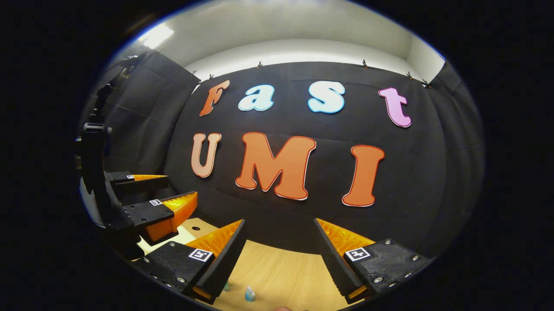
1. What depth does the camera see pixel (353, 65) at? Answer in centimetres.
The depth is 57.8 centimetres.
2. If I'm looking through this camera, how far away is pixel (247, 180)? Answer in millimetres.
Approximately 636 millimetres.
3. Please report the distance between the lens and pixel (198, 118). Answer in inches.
The depth is 33.5 inches.
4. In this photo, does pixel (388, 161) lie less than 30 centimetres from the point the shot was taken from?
no
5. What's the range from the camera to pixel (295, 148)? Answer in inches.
Roughly 23.2 inches from the viewpoint.
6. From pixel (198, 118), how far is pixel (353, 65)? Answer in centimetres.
Somewhere around 115.3 centimetres.
